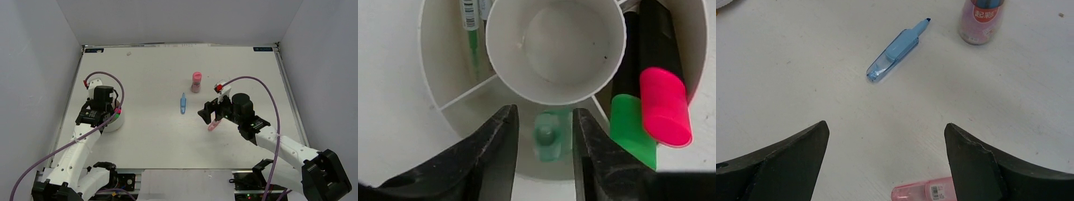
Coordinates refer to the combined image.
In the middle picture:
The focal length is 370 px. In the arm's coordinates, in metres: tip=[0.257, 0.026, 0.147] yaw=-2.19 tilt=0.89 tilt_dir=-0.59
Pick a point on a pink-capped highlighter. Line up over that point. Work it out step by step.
Pink-capped highlighter: at (666, 103)
Going straight down, the gripper lands at: (547, 111)
Error right in the image ≈ 0.053 m
Error up in the image ≈ 0.003 m
Image right, in the arm's axes = (cos(yaw), sin(yaw)) = (cos(-2.19), sin(-2.19)) = (-0.580, -0.814)
Image up, in the arm's axes = (-sin(yaw), cos(yaw)) = (0.814, -0.580)
Move = error right * image right + error up * image up = 0.053 * (-0.580, -0.814) + 0.003 * (0.814, -0.580) = (-0.028, -0.045) m
New position = tip + move = (0.257, 0.026) + (-0.028, -0.045) = (0.229, -0.019) m
Distance to move = sqrt((-0.028)^2 + (-0.045)^2) = 0.053 m
Lined up before moving (within 0.02 m)? 0.053 >= 0.02, so no
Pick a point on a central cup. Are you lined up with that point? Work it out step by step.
Central cup: at (557, 38)
Going straight down, the gripper lands at: (547, 111)
Error right in the image ≈ 0.000 m
Error up in the image ≈ 0.042 m
Image right, in the arm's axes = (cos(yaw), sin(yaw)) = (cos(-2.19), sin(-2.19)) = (-0.580, -0.814)
Image up, in the arm's axes = (-sin(yaw), cos(yaw)) = (0.814, -0.580)
Move = error right * image right + error up * image up = 0.000 * (-0.580, -0.814) + 0.042 * (0.814, -0.580) = (0.034, -0.024) m
New position = tip + move = (0.257, 0.026) + (0.034, -0.024) = (0.291, 0.002) m
Distance to move = sqrt(0.034^2 + (-0.024)^2) = 0.042 m
Lined up (within 0.02 m)? 0.042 >= 0.02, so no
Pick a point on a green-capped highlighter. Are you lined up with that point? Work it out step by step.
Green-capped highlighter: at (631, 117)
Going straight down, the gripper lands at: (547, 111)
Error right in the image ≈ 0.038 m
Error up in the image ≈ -0.004 m
Image right, in the arm's axes = (cos(yaw), sin(yaw)) = (cos(-2.19), sin(-2.19)) = (-0.580, -0.814)
Image up, in the arm's axes = (-sin(yaw), cos(yaw)) = (0.814, -0.580)
Move = error right * image right + error up * image up = 0.038 * (-0.580, -0.814) + (-0.004) * (0.814, -0.580) = (-0.025, -0.029) m
New position = tip + move = (0.257, 0.026) + (-0.025, -0.029) = (0.232, -0.003) m
Distance to move = sqrt((-0.025)^2 + (-0.029)^2) = 0.038 m
Lined up (within 0.02 m)? 0.038 >= 0.02, so no
